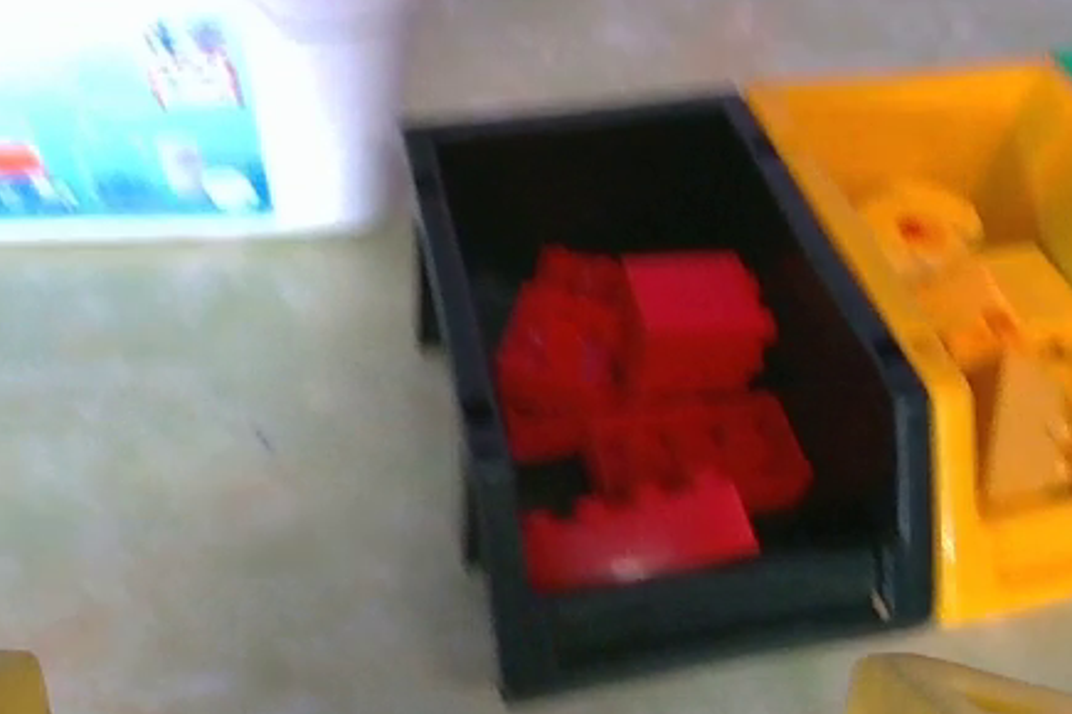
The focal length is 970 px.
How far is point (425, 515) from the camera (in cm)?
31.8
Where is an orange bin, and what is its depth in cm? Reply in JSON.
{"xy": [1038, 171], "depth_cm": 35.1}
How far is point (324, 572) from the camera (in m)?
0.30
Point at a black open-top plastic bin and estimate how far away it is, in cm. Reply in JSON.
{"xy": [683, 176], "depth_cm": 33.7}
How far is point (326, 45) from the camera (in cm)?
32.4
